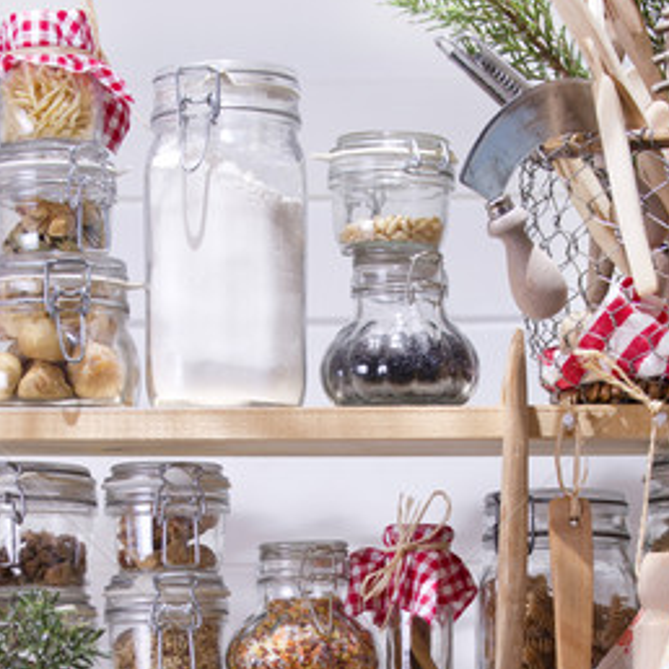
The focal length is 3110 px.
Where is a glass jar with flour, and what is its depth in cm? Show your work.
Pixel: (226, 237)
Edge pixels: (226, 60), (226, 403)
Span in pixels = 403 - 60 = 343 px
Actual span ≈ 21.7 cm
Distance from the camera = focal length × actual span / span in pixels = 3110 × 21.7 / 343 = 196.8 cm
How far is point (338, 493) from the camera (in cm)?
211.7
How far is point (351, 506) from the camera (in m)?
2.12
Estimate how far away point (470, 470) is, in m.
2.11
